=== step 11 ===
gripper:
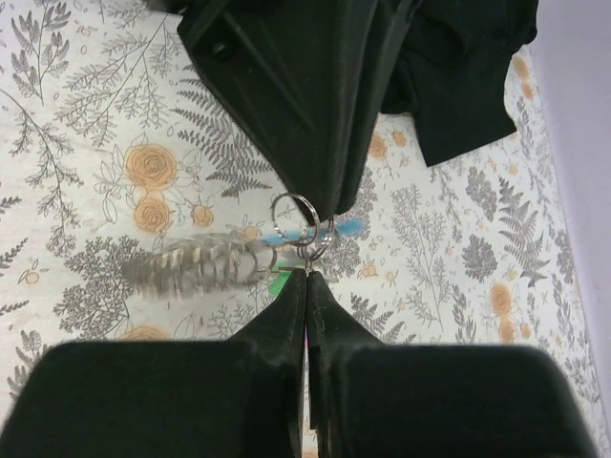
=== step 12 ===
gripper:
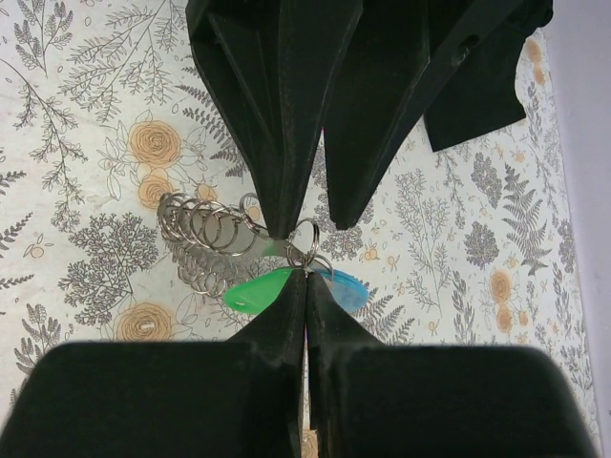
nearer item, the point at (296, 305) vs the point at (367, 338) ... The point at (367, 338)
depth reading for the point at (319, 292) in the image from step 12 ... 0.117 m
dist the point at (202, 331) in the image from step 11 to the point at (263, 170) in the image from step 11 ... 0.151 m
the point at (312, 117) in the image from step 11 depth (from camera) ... 0.128 m
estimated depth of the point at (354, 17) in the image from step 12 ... 0.088 m
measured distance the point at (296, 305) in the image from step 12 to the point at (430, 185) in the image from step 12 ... 0.365 m
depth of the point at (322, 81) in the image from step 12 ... 0.099 m
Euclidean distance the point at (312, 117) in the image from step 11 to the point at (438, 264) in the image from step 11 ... 0.339 m
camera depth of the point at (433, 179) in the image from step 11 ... 0.448 m
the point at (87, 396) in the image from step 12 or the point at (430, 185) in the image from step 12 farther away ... The point at (430, 185) in the image from step 12
